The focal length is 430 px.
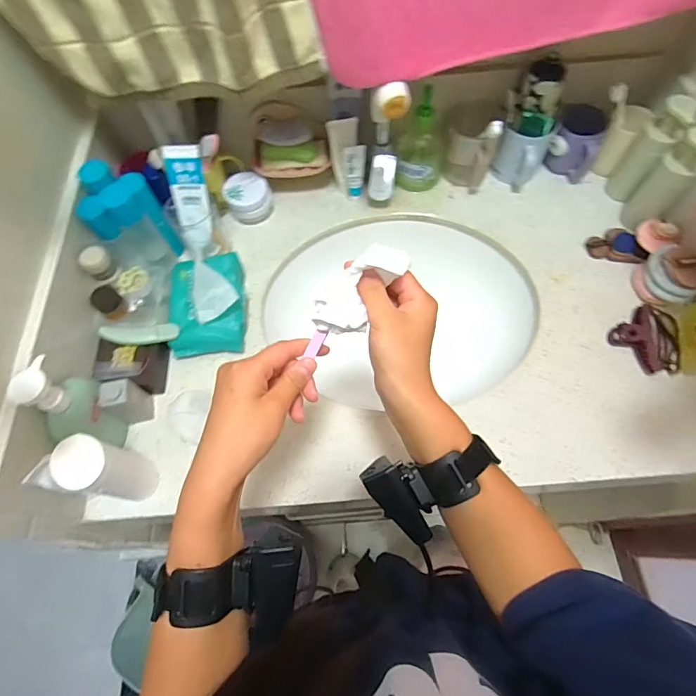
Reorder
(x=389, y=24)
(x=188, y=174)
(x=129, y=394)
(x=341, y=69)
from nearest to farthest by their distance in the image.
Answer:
(x=389, y=24)
(x=341, y=69)
(x=129, y=394)
(x=188, y=174)

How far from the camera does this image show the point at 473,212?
0.733 metres

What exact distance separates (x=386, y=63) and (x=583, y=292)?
0.434 meters

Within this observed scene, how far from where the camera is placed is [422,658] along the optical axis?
250mm

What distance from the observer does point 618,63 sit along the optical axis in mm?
666

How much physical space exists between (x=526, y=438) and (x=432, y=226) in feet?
1.241

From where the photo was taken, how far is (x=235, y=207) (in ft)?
2.258

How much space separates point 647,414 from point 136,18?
30.47 inches

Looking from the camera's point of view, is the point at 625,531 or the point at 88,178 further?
the point at 625,531

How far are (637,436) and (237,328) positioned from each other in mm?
561

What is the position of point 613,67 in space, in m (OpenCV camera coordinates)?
(0.417, -0.441, 0.670)

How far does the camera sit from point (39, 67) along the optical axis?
526mm

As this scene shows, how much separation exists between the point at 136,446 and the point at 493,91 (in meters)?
0.762

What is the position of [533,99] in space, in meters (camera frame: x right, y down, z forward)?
(0.282, -0.378, 0.648)

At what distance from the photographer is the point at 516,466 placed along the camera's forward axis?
54.9 cm

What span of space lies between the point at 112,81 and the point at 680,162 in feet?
2.447

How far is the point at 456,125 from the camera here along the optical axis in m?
0.706

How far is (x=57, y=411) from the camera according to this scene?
18.93 inches

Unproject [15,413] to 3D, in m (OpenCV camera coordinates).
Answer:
(-0.354, 0.069, 0.455)

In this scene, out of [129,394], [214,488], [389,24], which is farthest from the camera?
[129,394]

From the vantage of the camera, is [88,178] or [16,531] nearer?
[16,531]

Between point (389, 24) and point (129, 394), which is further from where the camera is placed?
point (129, 394)

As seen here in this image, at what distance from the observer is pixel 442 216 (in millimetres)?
733
